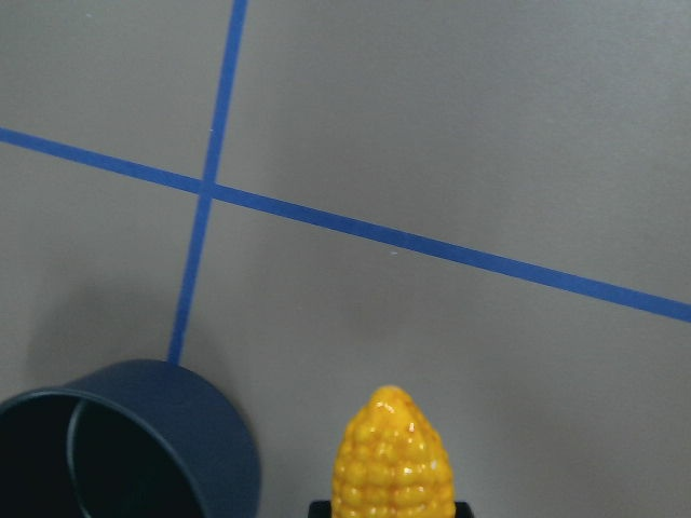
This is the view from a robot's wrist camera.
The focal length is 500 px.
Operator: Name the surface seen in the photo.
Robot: A grey surface with blue lines
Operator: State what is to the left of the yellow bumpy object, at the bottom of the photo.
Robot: A dark, hollow round object
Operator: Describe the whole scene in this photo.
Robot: A yellow, bumpy object that looks like a toy ear of corn is at the bottom of the view, over a plain grey surface. Two blue lines cross on the surface in the upper left. A dark blue-grey, hollow round object is partly visible in the lower left corner.
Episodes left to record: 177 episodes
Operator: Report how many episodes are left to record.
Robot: 177 episodes
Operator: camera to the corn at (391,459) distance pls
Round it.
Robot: 15 cm
